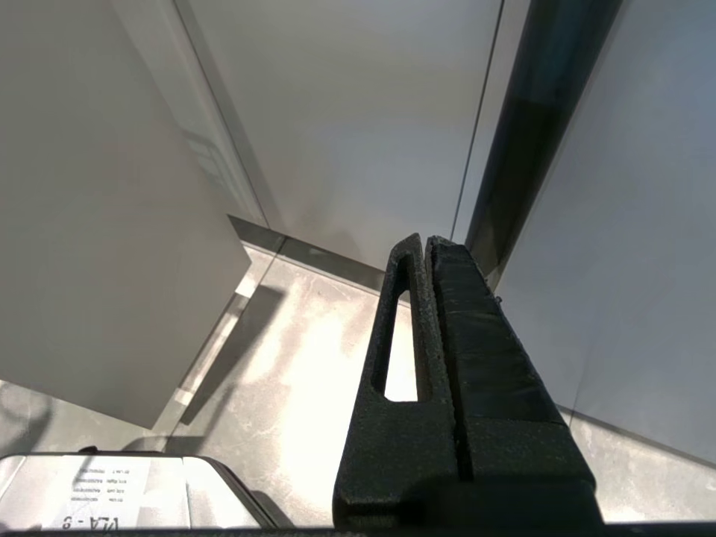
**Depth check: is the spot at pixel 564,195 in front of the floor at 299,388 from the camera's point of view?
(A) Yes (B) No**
A

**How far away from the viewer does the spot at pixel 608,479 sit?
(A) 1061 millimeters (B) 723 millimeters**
B

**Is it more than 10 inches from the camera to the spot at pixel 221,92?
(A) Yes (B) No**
A

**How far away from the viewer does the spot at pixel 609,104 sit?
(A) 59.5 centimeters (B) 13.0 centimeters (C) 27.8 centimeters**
C

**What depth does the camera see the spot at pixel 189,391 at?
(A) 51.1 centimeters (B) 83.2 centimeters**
B

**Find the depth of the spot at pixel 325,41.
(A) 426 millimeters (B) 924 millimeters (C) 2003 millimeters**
A

